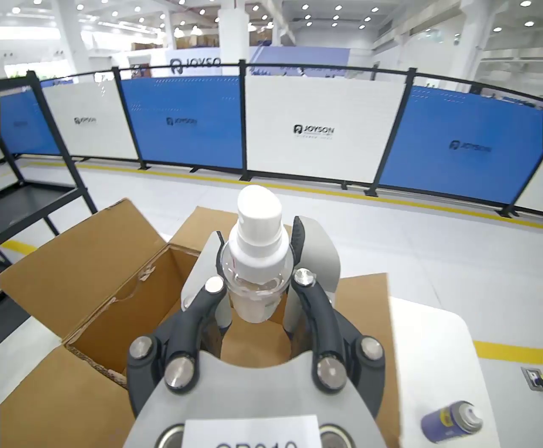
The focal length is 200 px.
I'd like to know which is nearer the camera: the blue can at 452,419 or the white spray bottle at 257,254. the white spray bottle
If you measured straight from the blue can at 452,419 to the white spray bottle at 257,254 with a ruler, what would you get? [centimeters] around 41.8 cm
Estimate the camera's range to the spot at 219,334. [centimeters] around 9.2 cm
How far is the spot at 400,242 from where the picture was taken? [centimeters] around 163.4 cm
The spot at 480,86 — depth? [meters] around 1.535 m
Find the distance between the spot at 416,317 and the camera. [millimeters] around 473 mm
